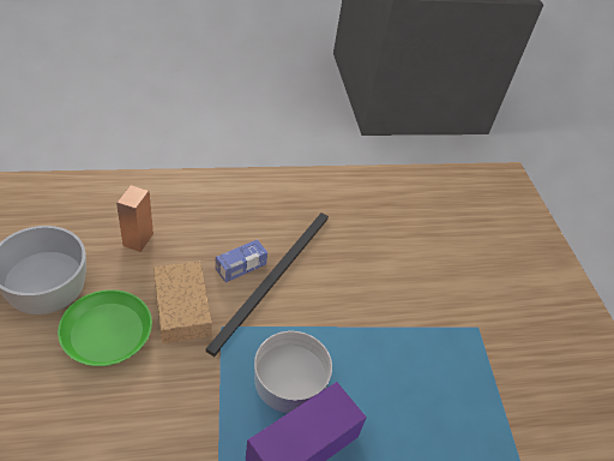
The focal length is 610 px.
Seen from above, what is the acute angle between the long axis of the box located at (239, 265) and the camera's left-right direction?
35°

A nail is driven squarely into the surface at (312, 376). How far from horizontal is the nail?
90°

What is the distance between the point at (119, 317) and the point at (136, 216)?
0.107 metres

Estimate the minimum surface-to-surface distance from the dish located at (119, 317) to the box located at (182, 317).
0.007 metres

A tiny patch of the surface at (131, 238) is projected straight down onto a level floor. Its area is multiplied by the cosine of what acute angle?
90°

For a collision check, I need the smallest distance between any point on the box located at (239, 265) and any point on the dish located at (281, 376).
0.100 metres

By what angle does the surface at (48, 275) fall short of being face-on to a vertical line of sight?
0°

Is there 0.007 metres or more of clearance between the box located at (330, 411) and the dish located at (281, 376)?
No

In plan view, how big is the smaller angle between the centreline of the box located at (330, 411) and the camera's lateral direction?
37°

